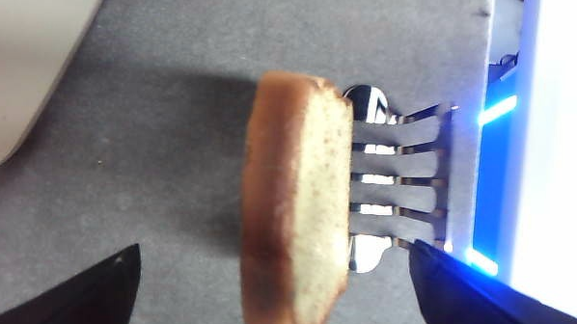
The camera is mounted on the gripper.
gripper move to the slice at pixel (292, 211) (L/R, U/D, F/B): right by 0 in, up by 0 in, forward by 1 in
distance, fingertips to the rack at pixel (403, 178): 7 in
